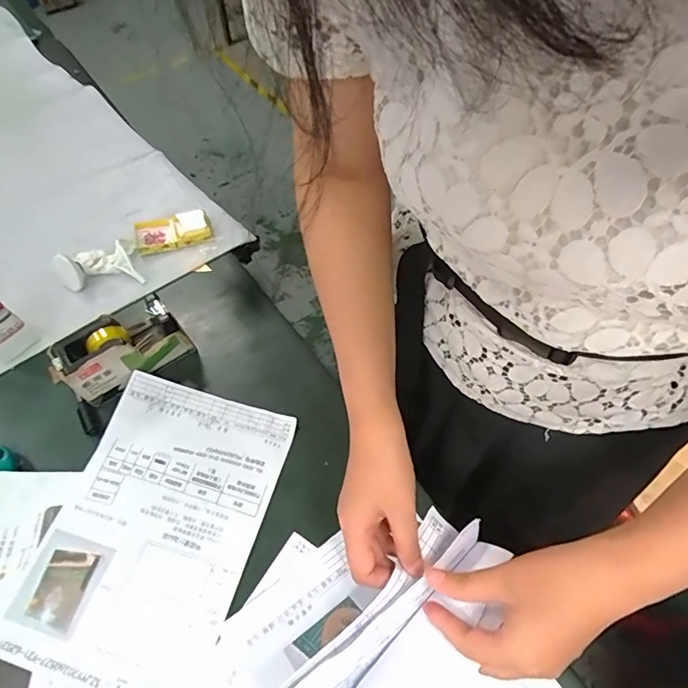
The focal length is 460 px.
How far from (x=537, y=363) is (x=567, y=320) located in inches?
3.09

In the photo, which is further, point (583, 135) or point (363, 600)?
point (363, 600)

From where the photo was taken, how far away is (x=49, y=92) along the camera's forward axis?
0.794 m

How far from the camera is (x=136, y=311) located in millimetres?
626

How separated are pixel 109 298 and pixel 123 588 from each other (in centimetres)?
36.6

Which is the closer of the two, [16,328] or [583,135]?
[583,135]

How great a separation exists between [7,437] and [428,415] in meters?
0.481

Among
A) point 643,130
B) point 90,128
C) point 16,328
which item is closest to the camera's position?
point 643,130

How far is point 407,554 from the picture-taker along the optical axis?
352mm

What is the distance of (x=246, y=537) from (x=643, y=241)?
1.414 feet

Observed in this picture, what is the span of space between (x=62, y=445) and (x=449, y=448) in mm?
438

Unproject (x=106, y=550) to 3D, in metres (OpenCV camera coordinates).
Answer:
(-0.239, 0.208, 0.464)

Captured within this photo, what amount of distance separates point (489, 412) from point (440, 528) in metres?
0.115

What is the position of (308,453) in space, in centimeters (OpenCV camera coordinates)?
(-3.9, 12.3, 51.6)

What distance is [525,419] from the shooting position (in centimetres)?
40.7

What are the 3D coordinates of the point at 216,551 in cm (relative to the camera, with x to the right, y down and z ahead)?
(-12.8, 20.8, 46.2)

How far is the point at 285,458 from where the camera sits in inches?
20.19

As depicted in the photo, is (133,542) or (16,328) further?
(16,328)

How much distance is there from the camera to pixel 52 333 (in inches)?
23.51

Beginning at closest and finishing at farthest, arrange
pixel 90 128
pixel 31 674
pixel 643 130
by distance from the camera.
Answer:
pixel 643 130, pixel 31 674, pixel 90 128

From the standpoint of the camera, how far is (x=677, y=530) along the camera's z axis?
0.257 metres

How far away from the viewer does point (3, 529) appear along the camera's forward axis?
47.2cm

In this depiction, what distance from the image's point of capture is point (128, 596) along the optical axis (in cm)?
44.1
